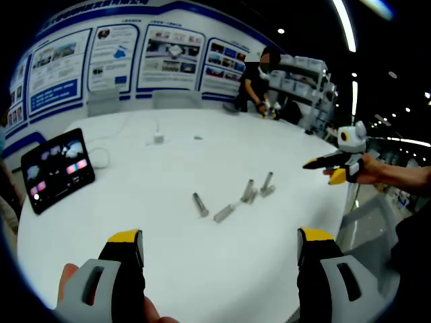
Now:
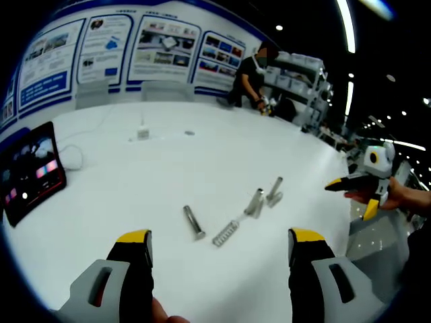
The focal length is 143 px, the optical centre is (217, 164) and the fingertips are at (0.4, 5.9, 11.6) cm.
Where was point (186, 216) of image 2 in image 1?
[194, 199]
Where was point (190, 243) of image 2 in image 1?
[196, 220]
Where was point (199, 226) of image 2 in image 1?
[204, 207]
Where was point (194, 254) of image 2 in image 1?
[199, 228]
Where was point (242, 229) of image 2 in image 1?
[238, 211]
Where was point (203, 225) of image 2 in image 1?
[207, 206]
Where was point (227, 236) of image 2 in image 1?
[225, 215]
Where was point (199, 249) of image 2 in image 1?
[203, 224]
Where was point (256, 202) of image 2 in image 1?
[249, 192]
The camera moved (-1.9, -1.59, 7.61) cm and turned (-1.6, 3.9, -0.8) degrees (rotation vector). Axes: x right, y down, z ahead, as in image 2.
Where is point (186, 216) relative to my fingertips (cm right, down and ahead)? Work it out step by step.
Match in image 1: (194, 199)
Lens distortion: too large to triangulate
Estimated depth ~ 21.3 cm
Right of the camera ~ -5.0 cm
Down from the camera ~ 8.2 cm
From the fingertips = (right, down, depth) - fingertips = (-5.0, 8.2, 21.3) - (0.4, 5.9, 11.6) = (-5.4, 2.3, 9.7) cm
Is that point where the fingertips would close? no
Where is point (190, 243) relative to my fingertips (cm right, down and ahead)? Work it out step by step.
Match in image 1: (196, 220)
Lens distortion: too large to triangulate
Estimated depth ~ 17.5 cm
Right of the camera ~ -3.9 cm
Down from the camera ~ 11.0 cm
From the fingertips = (right, down, depth) - fingertips = (-3.9, 11.0, 17.5) - (0.4, 5.9, 11.6) = (-4.3, 5.1, 5.9) cm
Is that point where the fingertips would close? no
